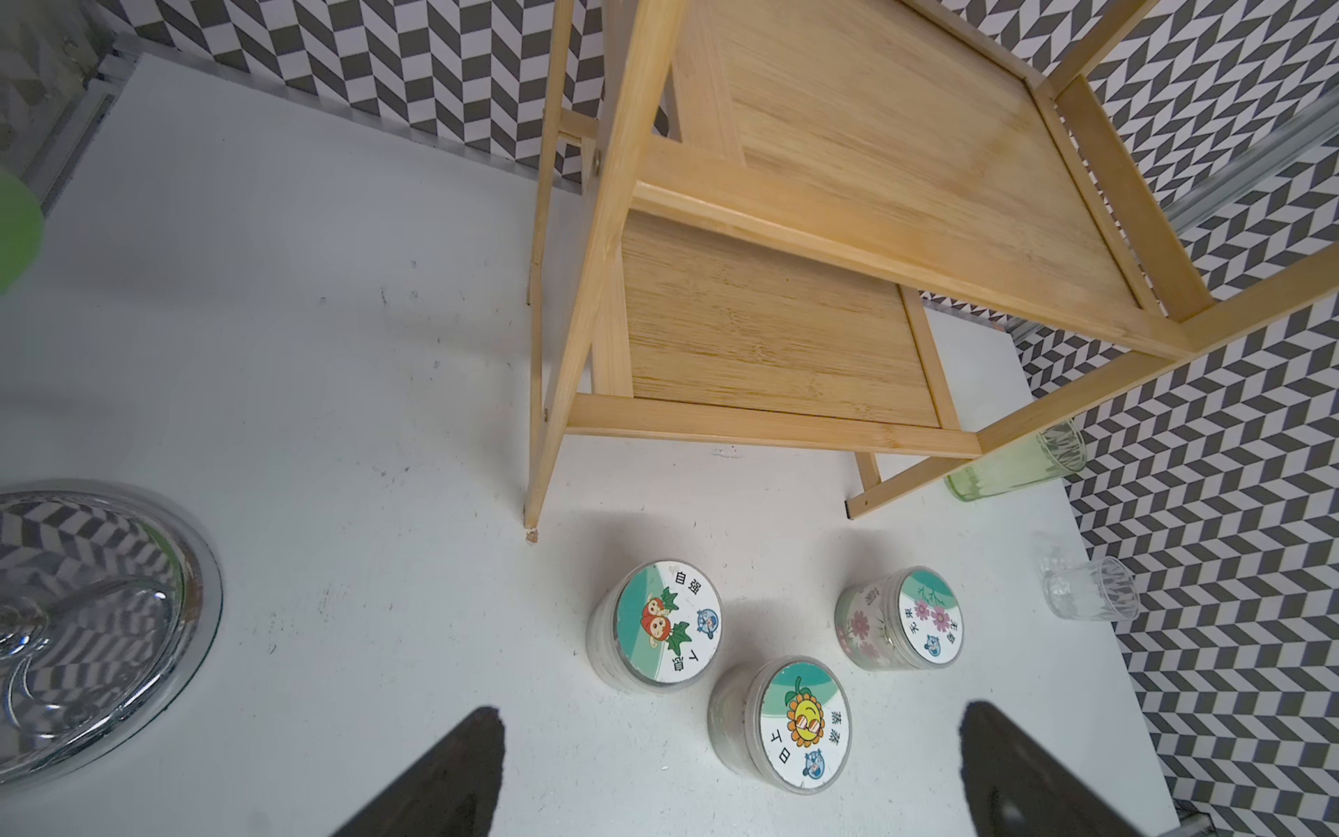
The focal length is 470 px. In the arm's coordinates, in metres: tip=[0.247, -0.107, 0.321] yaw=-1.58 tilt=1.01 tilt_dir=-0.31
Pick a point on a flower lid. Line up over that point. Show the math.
Flower lid: pixel (667, 614)
Spot straight below the gripper: (532, 710)
Error right in the image ≈ 0.070 m
Error up in the image ≈ 0.055 m
Image right, in the arm's axes = (cos(yaw), sin(yaw)) = (cos(-1.58), sin(-1.58)) = (-0.009, -1.000)
Image up, in the arm's axes = (-sin(yaw), cos(yaw)) = (1.000, -0.009)
Move = error right × image right + error up × image up = 0.070 × (-0.009, -1.000) + 0.055 × (1.000, -0.009) = (0.054, -0.070) m
Goal = tip + move = (0.247, -0.107) + (0.054, -0.070) = (0.301, -0.177) m
Distance to move = √(0.054² + (-0.070)²) = 0.088 m
Lined up before the move (within 0.02 m)? 0.088 ≥ 0.02, so no
